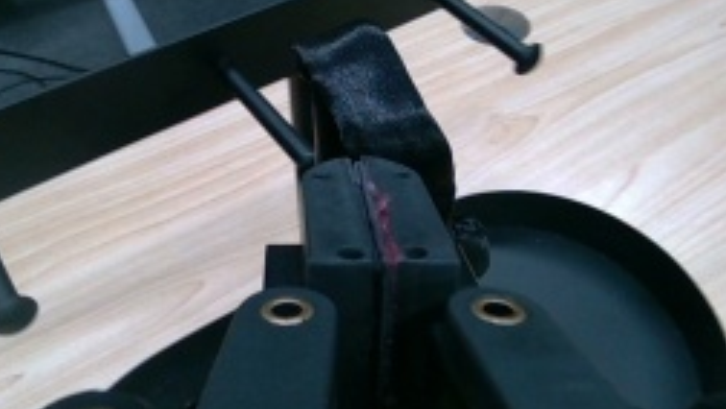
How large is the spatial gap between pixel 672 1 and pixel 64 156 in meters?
0.480

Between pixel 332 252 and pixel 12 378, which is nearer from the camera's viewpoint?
pixel 332 252

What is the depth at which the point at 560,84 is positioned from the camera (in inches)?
16.69

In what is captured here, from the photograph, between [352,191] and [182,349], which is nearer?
[352,191]

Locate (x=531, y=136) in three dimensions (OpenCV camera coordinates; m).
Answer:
(0.102, -0.042, 0.394)

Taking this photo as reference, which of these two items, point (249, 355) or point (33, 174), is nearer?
point (249, 355)

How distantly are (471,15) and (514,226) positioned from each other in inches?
7.59

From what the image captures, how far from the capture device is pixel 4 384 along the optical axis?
0.284 meters

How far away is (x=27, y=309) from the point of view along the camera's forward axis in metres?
0.105

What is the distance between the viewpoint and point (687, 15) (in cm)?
47.4

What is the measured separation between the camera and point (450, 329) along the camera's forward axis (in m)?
0.073

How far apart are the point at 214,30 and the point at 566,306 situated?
0.792 ft

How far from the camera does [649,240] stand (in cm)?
31.0

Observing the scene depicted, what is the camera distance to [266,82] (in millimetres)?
160

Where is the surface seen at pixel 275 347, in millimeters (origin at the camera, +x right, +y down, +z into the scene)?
(-9, 15, 65)

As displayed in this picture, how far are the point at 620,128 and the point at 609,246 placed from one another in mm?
105

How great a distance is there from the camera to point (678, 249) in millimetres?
345

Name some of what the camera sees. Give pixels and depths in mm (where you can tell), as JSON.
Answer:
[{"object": "flat bar", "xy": [119, 105], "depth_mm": 136}, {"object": "small black fabric band", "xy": [370, 105]}]
